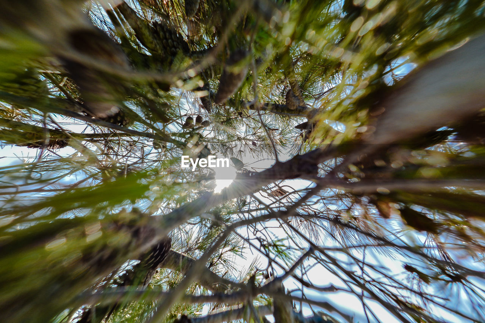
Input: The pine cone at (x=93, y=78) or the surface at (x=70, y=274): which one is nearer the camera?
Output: the surface at (x=70, y=274)
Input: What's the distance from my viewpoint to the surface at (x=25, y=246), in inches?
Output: 4.9 in
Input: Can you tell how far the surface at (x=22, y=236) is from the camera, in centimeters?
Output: 12.6 cm
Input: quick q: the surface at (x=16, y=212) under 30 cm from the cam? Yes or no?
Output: yes
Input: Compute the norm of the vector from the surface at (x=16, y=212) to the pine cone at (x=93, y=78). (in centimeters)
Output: 12.5 cm
